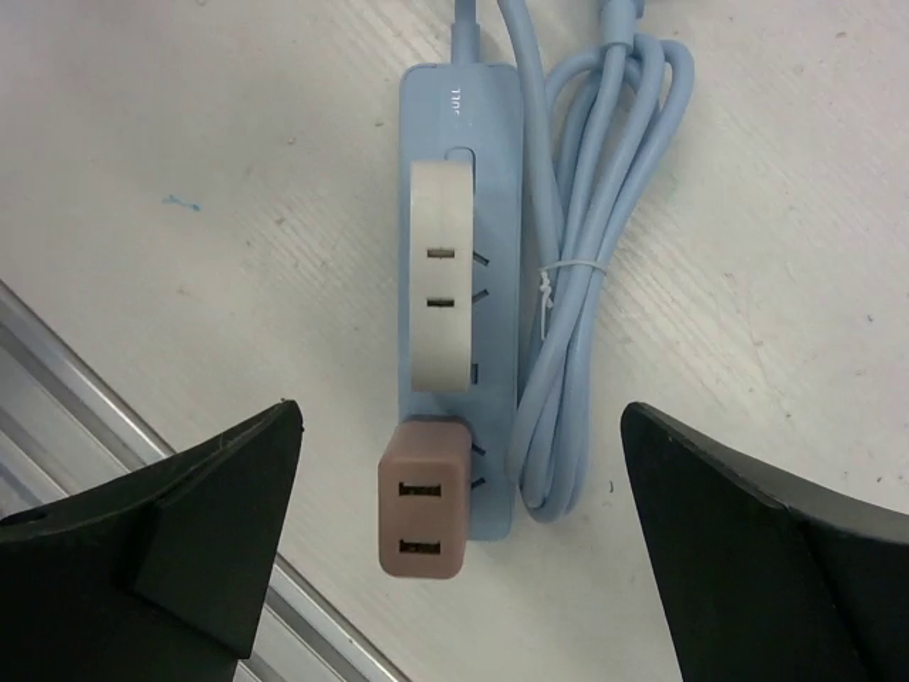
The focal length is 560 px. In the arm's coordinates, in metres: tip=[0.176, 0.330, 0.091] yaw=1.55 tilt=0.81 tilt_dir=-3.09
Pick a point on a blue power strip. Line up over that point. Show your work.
Blue power strip: at (462, 110)
Where the gripper would land: (473, 388)
Offset right in the image ≈ -0.004 m
Offset up in the image ≈ 0.098 m
Image right, in the arm's axes = (cos(yaw), sin(yaw)) = (cos(1.55), sin(1.55)) = (0.021, 1.000)
Image up, in the arm's axes = (-sin(yaw), cos(yaw)) = (-1.000, 0.021)
Move = offset right × image right + offset up × image up = -0.004 × (0.021, 1.000) + 0.098 × (-1.000, 0.021) = (-0.098, -0.002) m
Goal = tip + move = (0.176, 0.330) + (-0.098, -0.002) = (0.078, 0.328) m
Distance to move = √((-0.098)² + (-0.002)²) = 0.098 m
Lined up before moving (within 0.02 m)? 0.098 ≥ 0.02, so no
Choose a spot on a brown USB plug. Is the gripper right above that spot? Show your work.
Brown USB plug: at (423, 468)
Where the gripper would land: (473, 388)
Offset right in the image ≈ -0.012 m
Offset up in the image ≈ -0.018 m
Image right, in the arm's axes = (cos(yaw), sin(yaw)) = (cos(1.55), sin(1.55)) = (0.021, 1.000)
Image up, in the arm's axes = (-sin(yaw), cos(yaw)) = (-1.000, 0.021)
Move = offset right × image right + offset up × image up = -0.012 × (0.021, 1.000) + (-0.018) × (-1.000, 0.021) = (0.018, -0.012) m
Goal = tip + move = (0.176, 0.330) + (0.018, -0.012) = (0.194, 0.318) m
Distance to move = √(0.018² + (-0.012)²) = 0.022 m
Lined up (within 0.02 m)? 0.022 ≥ 0.02, so no
